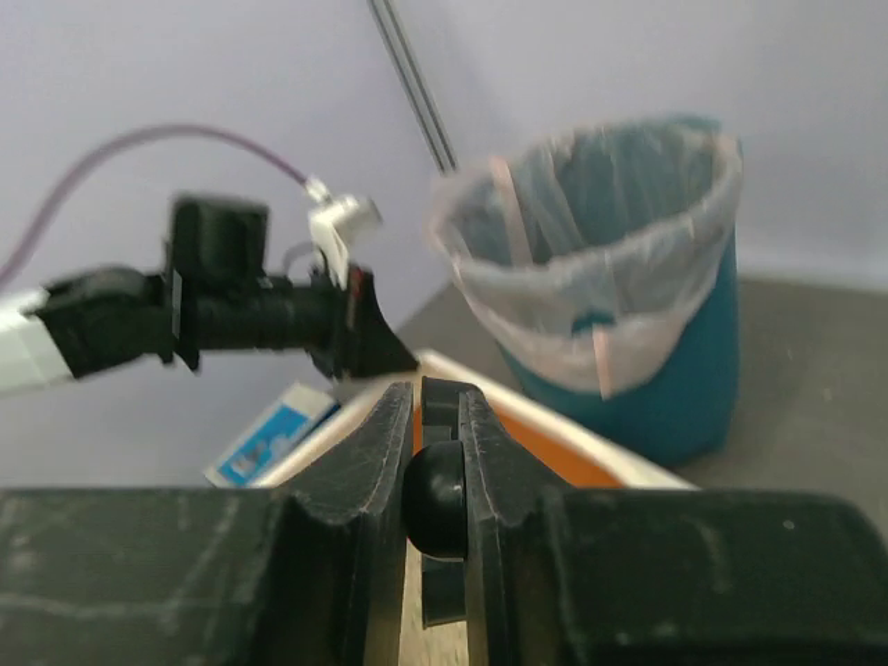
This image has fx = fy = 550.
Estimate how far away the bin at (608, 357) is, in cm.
40.2
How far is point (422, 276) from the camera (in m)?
1.03
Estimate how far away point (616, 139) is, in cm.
50.2
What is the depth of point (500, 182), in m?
0.51
